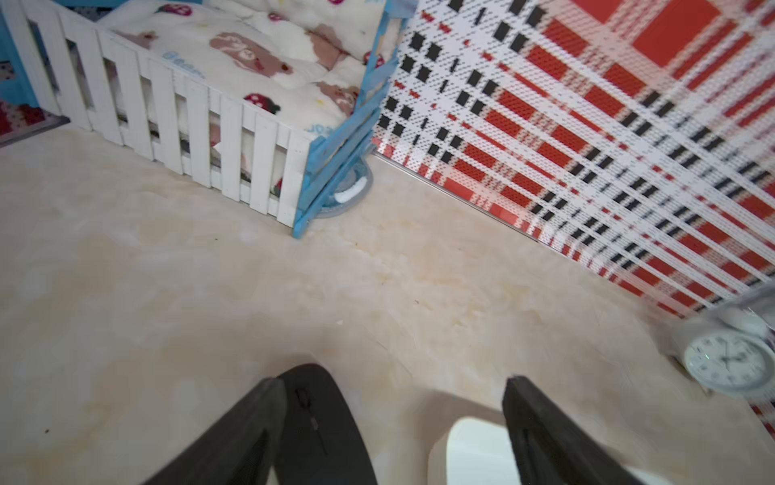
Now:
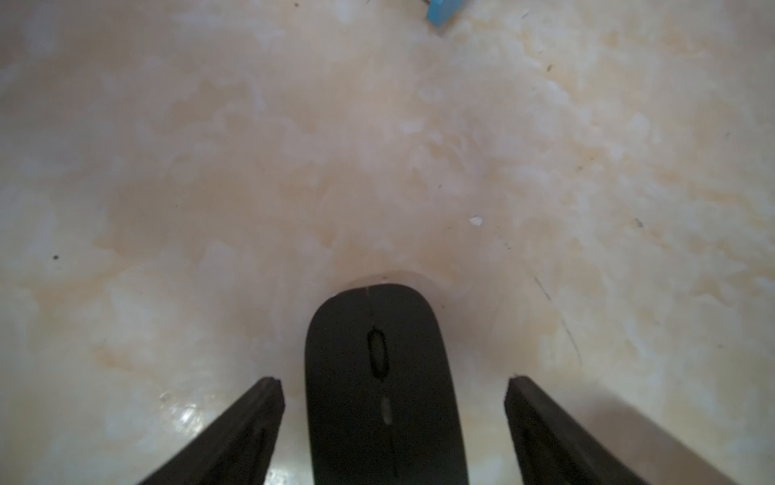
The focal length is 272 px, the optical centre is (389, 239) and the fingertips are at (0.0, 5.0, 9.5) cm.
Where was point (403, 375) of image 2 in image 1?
[320, 405]
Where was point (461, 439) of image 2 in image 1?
[362, 441]
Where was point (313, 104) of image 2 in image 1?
[235, 286]
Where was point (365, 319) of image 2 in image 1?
[293, 384]
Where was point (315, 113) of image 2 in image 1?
[237, 290]
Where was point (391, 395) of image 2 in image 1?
[315, 416]
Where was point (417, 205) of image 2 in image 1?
[306, 323]
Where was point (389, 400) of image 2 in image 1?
[315, 418]
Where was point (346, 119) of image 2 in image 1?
[256, 289]
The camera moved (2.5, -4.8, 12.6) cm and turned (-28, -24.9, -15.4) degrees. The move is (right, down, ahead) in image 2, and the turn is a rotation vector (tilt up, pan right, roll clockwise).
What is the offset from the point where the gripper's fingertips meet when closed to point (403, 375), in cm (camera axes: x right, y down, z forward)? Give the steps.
Same point in image 1: (320, 405)
Lens distortion: small
Without the rotation = (320, 405) rotated by (28, 24.9, 15.4) degrees = (424, 248)
Shift in y = 248 − 375 = -127 px
Pixels from centre = 248 − 239 = 9 px
Depth = (focal length × move down − pixels from centre × move ahead) / shift = (272 × (-4.8) − 9 × 12.6) / (-127) = (-1305.6 − 113.4) / (-127) = -1419 / (-127) = 11.2 cm
Right of the camera ≈ 0.6 cm
Down from the camera ≈ 5.2 cm
Offset = (right, down, depth) − fingertips = (0.6, 5.2, 11.2) − (0.0, 5.0, 9.5) = (0.6, 0.2, 1.7) cm
Between the fingers? maybe
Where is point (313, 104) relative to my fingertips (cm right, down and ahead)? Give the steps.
Same point in image 1: (235, 286)
Lens distortion: small
Without the rotation = (235, 286) rotated by (28, 24.9, 15.4) degrees = (374, 127)
Shift in x = 374 − 313 = 61 px
Pixels from centre = 374 − 389 = -15 px
Depth = (focal length × move right − pixels from centre × move ahead) / shift = (272 × 2.5 − (-15) × 12.6) / 61 = (680 − (-189)) / 61 = 869 / 61 = 14.2 cm
Right of the camera ≈ -4.0 cm
Down from the camera ≈ -6.6 cm
Offset = (right, down, depth) − fingertips = (-4.0, -6.6, 14.2) − (0.0, 5.0, 9.5) = (-4.0, -11.6, 4.7) cm
Between the fingers? no
